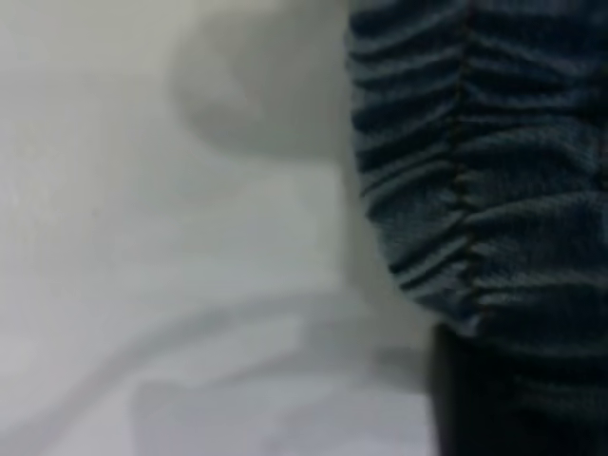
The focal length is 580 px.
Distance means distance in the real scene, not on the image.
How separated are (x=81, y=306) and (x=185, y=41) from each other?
0.175 feet

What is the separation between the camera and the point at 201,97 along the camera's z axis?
0.108 metres

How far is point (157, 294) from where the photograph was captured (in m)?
0.111

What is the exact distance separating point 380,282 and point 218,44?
5.3 cm

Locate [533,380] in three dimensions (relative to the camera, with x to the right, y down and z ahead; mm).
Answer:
(38, 25, 99)

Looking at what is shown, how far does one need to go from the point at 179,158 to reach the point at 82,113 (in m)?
0.020

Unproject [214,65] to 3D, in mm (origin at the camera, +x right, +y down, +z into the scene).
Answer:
(-18, -31, 107)

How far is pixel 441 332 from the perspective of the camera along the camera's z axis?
4.36 inches

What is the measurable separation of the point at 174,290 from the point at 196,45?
0.046 meters

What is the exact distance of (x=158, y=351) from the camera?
11.1cm

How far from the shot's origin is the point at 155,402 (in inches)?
4.41

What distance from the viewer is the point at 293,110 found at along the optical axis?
10.7 cm

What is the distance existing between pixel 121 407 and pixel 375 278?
5.5 cm

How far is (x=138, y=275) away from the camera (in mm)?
110

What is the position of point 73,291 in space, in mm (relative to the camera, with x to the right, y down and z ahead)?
(-45, 11, 111)

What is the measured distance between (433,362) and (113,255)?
0.208 ft

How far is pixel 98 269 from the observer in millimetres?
111

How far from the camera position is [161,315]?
4.36 inches
